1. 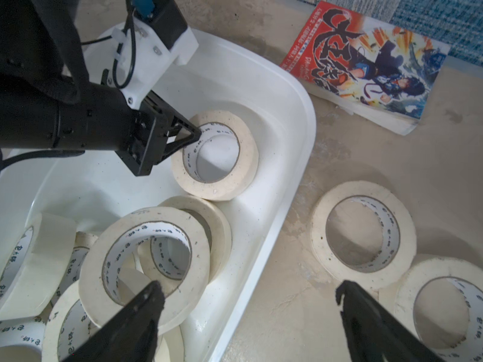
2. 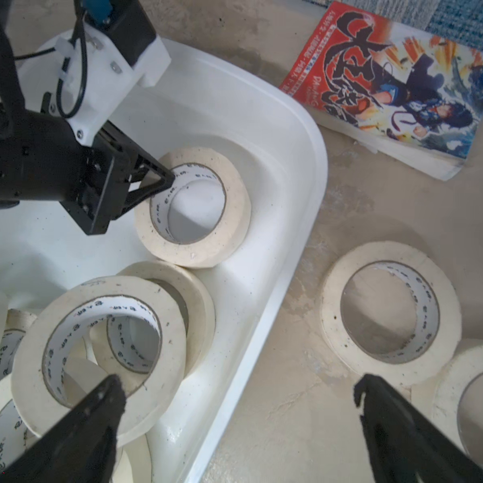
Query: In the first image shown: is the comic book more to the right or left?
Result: right
